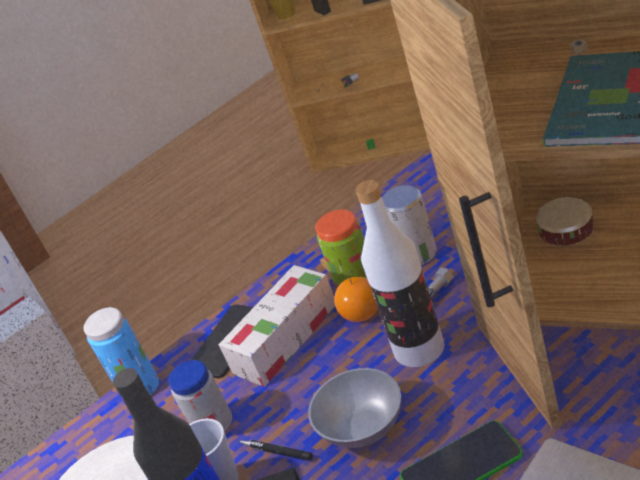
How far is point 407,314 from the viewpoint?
1406mm

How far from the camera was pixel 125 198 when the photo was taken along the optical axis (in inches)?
154.97

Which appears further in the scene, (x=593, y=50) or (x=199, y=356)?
(x=199, y=356)

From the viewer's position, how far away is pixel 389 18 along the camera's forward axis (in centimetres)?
345.5

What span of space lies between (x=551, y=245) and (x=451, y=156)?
0.424 meters

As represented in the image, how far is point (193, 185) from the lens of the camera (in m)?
3.866

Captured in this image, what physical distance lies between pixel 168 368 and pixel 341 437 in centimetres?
35.8

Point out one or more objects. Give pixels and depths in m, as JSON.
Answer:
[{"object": "jar", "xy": [341, 245], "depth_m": 1.580}]

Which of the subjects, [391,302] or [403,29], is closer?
[403,29]

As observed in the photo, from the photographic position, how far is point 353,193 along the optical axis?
3.522 m

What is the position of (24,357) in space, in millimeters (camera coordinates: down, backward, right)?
(328, -2843, -825)

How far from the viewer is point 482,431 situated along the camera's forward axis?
4.377 feet

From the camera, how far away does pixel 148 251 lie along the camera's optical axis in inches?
142.12

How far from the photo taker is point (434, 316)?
1.446 metres

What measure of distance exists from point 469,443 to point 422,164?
66.8cm

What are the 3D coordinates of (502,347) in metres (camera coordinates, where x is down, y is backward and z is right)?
(0.147, -1.393, 0.250)

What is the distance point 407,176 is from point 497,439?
0.648 m

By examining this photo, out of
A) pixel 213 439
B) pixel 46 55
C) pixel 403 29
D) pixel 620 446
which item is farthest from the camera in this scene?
pixel 46 55
